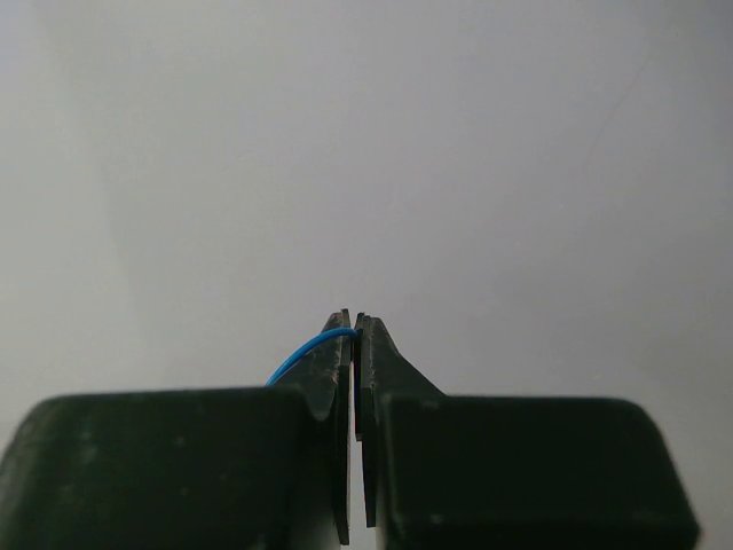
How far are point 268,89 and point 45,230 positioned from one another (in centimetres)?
19.6

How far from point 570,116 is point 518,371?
0.140 m

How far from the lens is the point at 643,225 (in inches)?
8.32

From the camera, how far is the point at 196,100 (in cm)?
23.9

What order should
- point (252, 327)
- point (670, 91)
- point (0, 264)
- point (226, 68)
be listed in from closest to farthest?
point (670, 91) → point (226, 68) → point (252, 327) → point (0, 264)

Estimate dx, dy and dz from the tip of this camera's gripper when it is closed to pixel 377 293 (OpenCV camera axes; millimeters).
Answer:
(8, -7, 110)

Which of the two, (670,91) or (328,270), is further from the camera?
(328,270)

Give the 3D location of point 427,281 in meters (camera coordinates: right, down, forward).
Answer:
(0.033, 0.004, 0.248)

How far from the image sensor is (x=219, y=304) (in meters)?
0.290

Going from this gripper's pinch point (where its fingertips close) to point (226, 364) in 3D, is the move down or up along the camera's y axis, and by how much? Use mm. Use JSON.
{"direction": "down", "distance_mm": 45}

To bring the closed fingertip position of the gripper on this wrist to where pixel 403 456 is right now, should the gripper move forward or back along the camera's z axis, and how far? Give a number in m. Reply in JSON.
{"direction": "back", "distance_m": 0.117}

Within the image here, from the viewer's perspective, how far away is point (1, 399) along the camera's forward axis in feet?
1.285

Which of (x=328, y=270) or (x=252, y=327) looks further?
(x=252, y=327)

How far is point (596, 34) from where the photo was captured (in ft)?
0.607

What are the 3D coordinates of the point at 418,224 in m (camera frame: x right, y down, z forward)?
(0.027, -0.027, 0.236)

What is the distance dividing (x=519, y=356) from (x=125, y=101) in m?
0.265

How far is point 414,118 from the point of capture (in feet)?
0.708

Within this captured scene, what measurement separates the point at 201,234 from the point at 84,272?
10.4 cm

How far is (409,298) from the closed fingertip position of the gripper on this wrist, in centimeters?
10.9

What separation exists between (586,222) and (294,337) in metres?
0.180

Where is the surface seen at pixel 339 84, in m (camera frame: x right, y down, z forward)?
(-0.014, -0.093, 0.218)

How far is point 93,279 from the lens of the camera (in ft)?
1.011

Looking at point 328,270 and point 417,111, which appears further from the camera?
point 328,270

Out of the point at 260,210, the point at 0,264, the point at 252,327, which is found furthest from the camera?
the point at 0,264

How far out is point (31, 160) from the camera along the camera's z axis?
0.283 metres

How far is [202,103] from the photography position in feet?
0.783

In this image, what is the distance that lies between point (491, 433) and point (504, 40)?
0.667ft
